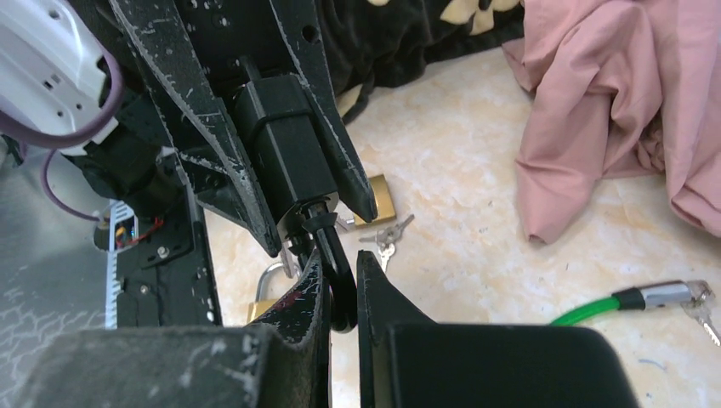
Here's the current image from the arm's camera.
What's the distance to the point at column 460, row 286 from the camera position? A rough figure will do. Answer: Depth: 39 centimeters.
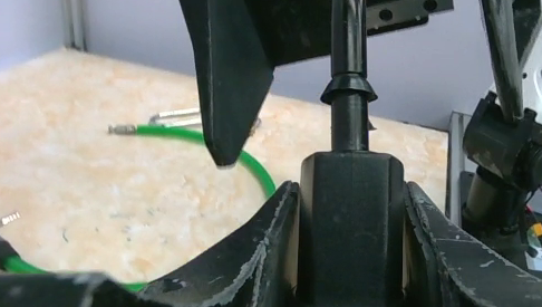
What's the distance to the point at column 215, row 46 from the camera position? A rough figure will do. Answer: Depth: 17 centimeters.
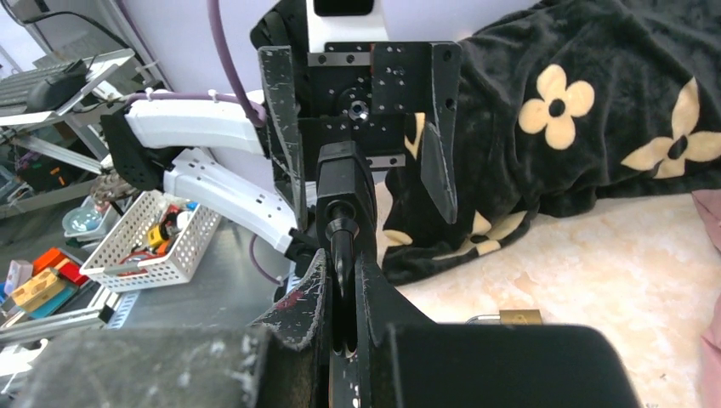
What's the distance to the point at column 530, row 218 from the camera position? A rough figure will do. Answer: Depth: 59 centimeters.
